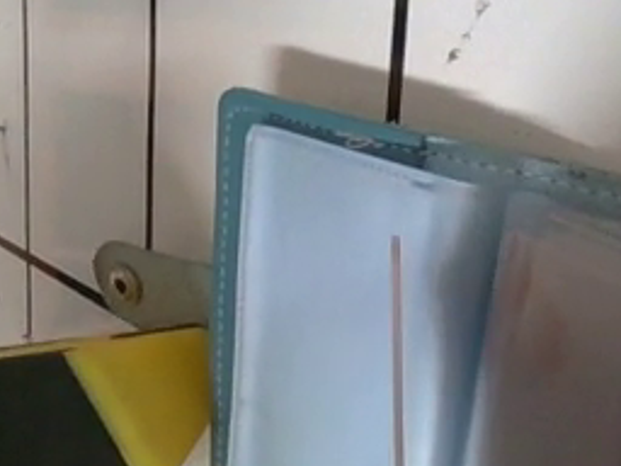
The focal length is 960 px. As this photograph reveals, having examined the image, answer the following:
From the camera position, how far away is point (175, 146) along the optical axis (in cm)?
24.2

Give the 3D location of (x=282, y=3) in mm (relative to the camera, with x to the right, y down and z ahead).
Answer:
(-5, -45, 198)

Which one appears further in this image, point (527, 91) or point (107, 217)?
point (107, 217)

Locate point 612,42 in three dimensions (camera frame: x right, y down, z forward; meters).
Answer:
(0.041, -0.026, 0.129)

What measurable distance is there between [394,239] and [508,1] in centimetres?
3.9

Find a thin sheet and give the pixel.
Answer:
(396, 440)

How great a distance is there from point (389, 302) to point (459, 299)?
15 mm

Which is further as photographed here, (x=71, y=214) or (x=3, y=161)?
(x=3, y=161)

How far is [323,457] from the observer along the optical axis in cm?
16.5

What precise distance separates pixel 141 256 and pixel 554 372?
0.486 ft

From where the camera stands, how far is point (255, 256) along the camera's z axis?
0.179m

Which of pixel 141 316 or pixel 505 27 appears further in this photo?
pixel 141 316

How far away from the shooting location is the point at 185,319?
0.233m

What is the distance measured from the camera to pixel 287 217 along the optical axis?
169 mm

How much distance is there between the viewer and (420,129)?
0.163 m

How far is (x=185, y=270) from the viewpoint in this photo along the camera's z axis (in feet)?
0.763

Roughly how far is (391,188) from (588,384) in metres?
0.044

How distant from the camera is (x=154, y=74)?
0.250 meters
